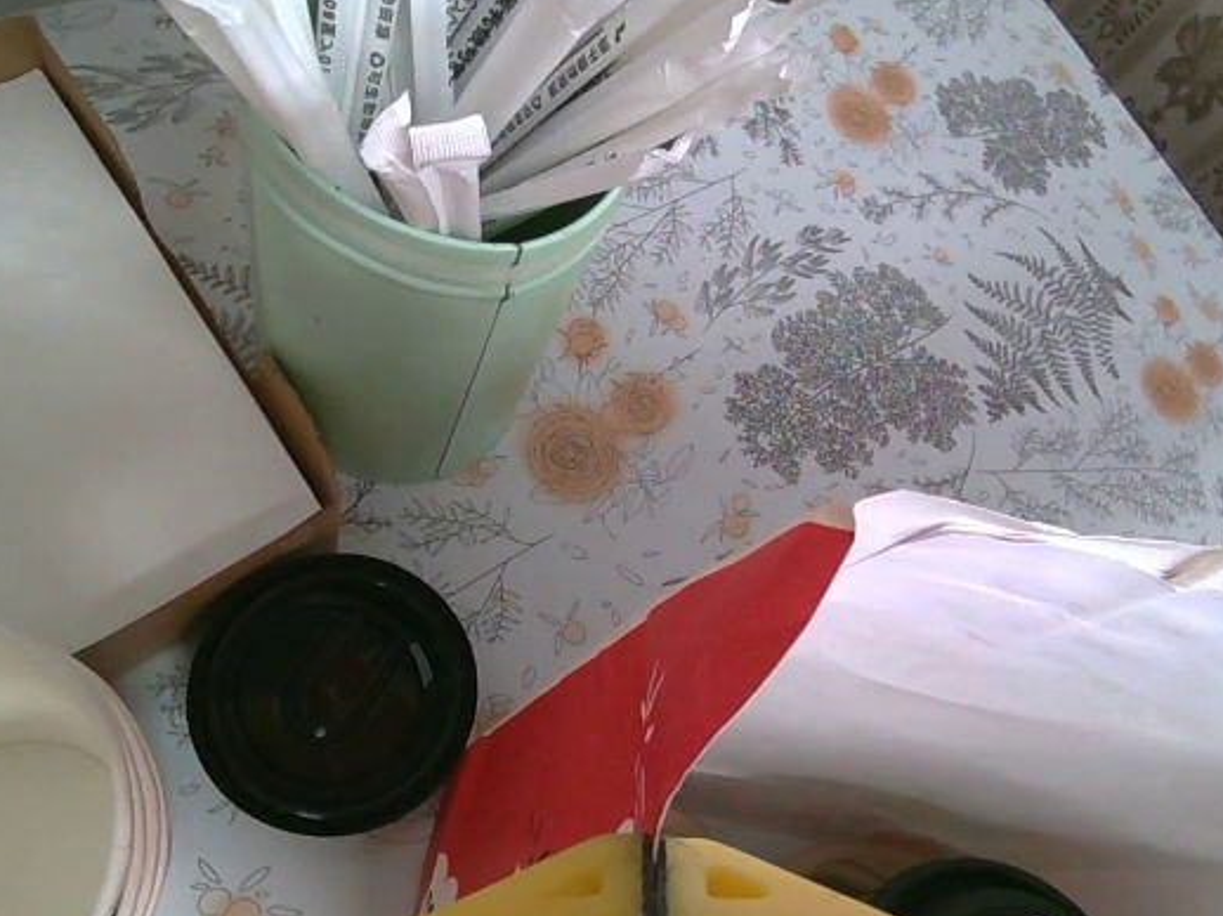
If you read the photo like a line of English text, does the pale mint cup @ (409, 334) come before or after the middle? before
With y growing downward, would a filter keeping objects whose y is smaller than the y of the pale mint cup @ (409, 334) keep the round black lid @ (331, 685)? no
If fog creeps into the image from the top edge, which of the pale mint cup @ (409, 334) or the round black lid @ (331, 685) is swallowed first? the pale mint cup
